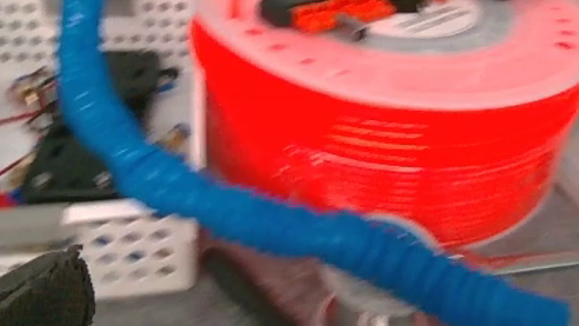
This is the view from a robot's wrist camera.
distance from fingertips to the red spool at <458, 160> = 232 mm
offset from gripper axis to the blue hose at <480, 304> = 62 mm to the right; 105 mm down
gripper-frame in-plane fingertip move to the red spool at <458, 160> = 74 mm to the right; 107 mm down
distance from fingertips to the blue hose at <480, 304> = 149 mm
